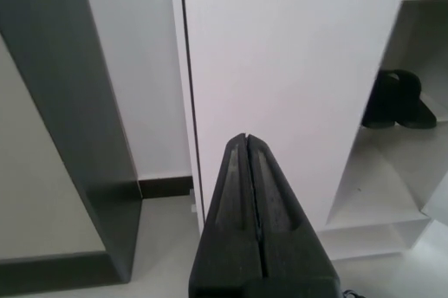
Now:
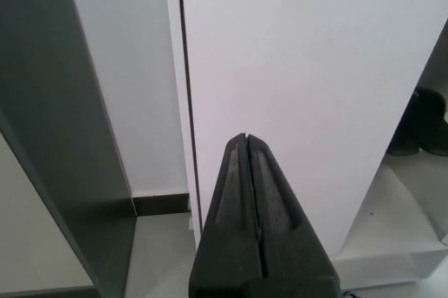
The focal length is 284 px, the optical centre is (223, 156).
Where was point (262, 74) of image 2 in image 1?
[249, 53]
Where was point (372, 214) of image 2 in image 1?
[359, 190]
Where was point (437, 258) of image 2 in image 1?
[418, 228]
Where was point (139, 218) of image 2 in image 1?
[144, 201]
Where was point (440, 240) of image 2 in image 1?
[420, 210]
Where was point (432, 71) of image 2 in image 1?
[410, 57]
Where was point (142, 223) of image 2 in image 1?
[147, 205]
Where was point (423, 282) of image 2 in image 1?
[408, 253]
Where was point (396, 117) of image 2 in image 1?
[366, 90]
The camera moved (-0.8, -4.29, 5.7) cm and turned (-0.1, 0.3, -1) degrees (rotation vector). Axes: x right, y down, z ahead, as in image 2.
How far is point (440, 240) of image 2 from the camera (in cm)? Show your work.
Same point in image 1: (420, 210)
Lens distortion: small
Without the rotation = (420, 210) rotated by (0.1, -0.3, 1) degrees = (417, 213)
Disparity in y = 213 - 240 = -27 px
Pixels from centre = 213 - 156 = 57 px
Depth = (focal length · move down - pixels from centre · move ahead) / disparity = (284 · (-4.29) - 57 · 5.7) / (-27) = (-1218.36 - 324.9) / (-27) = -1543.26 / (-27) = 57.2 cm
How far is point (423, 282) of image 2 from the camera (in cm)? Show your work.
Same point in image 1: (408, 253)
Lens distortion: small
Without the rotation = (408, 253) rotated by (0.1, -0.3, 1) degrees = (404, 255)
Disparity in y = 255 - 282 = -27 px
Pixels from centre = 255 - 156 = 99 px
Depth = (focal length · move down - pixels from centre · move ahead) / disparity = (284 · (-4.29) - 99 · 5.7) / (-27) = (-1218.36 - 564.3) / (-27) = -1782.66 / (-27) = 66.0 cm
